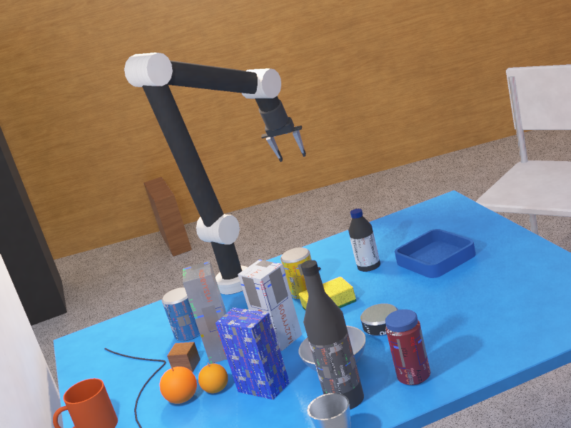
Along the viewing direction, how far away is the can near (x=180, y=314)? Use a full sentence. The camera's distance to the can near (x=180, y=314) comes out to 1.93 metres.
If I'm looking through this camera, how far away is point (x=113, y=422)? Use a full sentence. From the viewpoint of this photo, point (x=113, y=422) is 1.70 metres away.
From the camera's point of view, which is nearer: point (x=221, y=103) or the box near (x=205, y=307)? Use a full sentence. Of point (x=221, y=103) and the box near (x=205, y=307), the one in front from the camera's view is the box near (x=205, y=307).
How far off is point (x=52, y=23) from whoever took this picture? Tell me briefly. The camera is separated from point (x=52, y=23) by 4.45 metres.
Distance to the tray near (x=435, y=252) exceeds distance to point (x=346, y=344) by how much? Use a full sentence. The difference in camera distance, the tray near (x=435, y=252) minus point (x=346, y=344), is 0.53 metres.
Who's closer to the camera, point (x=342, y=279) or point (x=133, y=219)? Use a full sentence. The nearer to the camera, of point (x=342, y=279) and point (x=133, y=219), is point (x=342, y=279).
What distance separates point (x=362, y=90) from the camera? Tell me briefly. Point (x=362, y=90) has a depth from the camera of 4.74 metres.
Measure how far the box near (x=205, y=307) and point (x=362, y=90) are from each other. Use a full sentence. The distance separating the box near (x=205, y=307) and point (x=362, y=90) is roughly 3.15 metres.
